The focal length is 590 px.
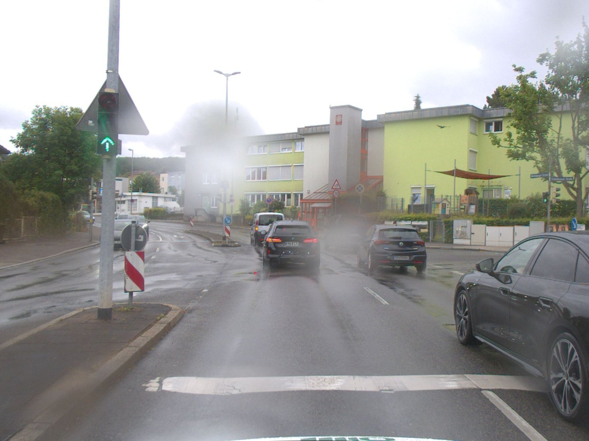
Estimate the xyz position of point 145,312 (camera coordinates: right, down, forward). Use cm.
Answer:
(-231, 135, 930)

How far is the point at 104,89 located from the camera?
8411 millimetres

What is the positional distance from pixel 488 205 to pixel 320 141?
872 inches

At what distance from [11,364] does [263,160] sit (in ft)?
230

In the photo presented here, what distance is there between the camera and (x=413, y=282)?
14.7 meters

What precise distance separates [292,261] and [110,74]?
1115 cm

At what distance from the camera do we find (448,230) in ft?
119

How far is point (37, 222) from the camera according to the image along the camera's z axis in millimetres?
34542

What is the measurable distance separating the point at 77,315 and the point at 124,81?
3.33m

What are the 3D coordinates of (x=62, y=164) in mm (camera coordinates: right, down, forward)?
(-15157, -3530, 39533)

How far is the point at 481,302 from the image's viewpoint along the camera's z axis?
6908 mm

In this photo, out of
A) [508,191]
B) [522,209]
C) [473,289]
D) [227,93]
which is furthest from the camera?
[508,191]

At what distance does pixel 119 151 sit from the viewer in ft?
27.4

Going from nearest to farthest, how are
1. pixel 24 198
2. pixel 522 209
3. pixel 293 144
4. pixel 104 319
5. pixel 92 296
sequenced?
pixel 104 319 < pixel 92 296 < pixel 24 198 < pixel 522 209 < pixel 293 144

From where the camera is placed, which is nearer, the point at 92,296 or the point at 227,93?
the point at 92,296

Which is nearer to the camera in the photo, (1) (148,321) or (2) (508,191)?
(1) (148,321)

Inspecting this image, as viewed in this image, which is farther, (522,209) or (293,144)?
(293,144)

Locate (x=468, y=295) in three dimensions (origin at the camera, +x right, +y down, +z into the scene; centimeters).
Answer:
(216, 89, 730)

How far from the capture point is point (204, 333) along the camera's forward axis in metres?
8.05

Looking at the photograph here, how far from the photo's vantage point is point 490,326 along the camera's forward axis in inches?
255

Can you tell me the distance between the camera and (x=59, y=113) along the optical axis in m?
40.4

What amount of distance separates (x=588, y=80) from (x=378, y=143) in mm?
29387

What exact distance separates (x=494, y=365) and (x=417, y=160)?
51.3 meters
